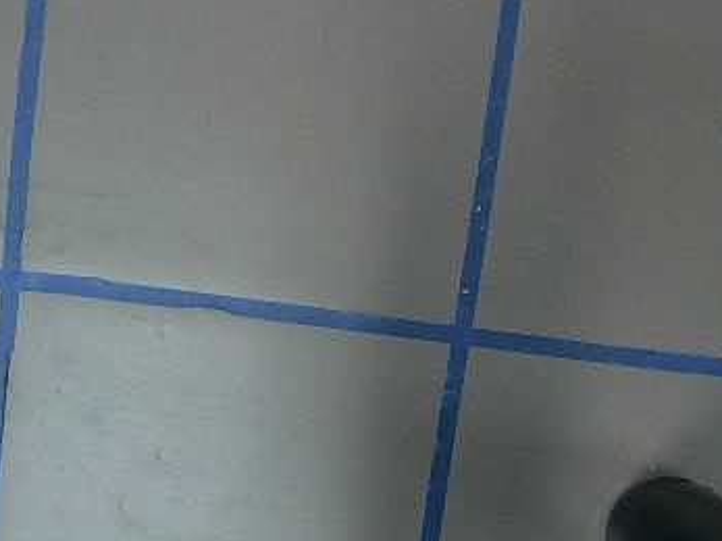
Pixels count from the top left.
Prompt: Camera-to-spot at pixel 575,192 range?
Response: 51.8 centimeters

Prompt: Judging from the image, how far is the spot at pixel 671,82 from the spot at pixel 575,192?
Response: 7.3 centimeters

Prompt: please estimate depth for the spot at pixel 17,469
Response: 50.0 centimeters

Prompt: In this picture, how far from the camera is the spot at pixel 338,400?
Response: 51.3 centimeters

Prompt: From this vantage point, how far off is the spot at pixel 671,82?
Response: 51.9 centimeters

